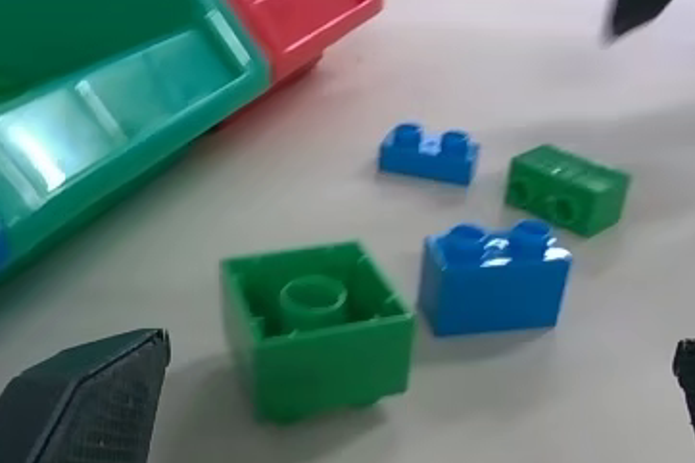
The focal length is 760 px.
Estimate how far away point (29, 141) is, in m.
0.16
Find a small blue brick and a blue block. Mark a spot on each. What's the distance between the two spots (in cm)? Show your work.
Small blue brick: at (446, 156), depth ≈ 24.9 cm
Blue block: at (498, 281), depth ≈ 17.4 cm
Gap in the image plane ≈ 4.5 cm
Depth gap = 24.9 − 17.4 = 7.5 cm
Distance = √(gap in the image plane² + depth gap²) = √(4.5² + 7.5²) = 8.7 cm
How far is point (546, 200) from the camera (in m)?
0.23
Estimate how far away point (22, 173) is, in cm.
15.2
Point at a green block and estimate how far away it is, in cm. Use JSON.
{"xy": [319, 329], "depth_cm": 14.7}
